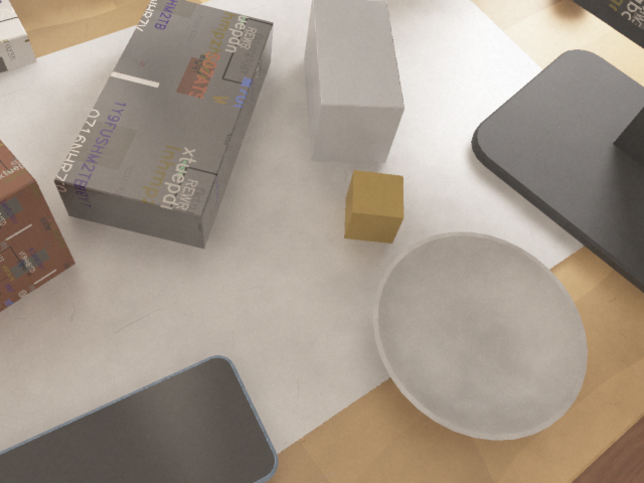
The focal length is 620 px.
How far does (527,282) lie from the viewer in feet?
1.297

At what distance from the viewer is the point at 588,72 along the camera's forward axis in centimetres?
51.2

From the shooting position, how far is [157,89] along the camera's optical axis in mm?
405

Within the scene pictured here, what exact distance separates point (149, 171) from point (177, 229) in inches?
1.54

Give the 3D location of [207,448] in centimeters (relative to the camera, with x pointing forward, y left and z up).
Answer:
(33.0, 6.1, -11.0)

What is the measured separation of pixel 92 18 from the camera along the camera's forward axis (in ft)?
1.601

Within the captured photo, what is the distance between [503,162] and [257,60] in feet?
0.630

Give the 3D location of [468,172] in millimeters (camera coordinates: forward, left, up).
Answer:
(456, -109, 51)

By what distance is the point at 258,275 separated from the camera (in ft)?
1.290

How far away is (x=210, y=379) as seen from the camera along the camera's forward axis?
1.144 ft

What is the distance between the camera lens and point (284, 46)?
496 mm

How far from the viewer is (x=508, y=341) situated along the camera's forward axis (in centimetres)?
38.8

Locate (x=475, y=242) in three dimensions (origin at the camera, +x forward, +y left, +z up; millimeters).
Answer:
(396, -99, 0)

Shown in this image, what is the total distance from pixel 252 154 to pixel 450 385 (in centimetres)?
20.7

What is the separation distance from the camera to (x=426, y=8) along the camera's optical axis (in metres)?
0.541

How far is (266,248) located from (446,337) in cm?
12.8
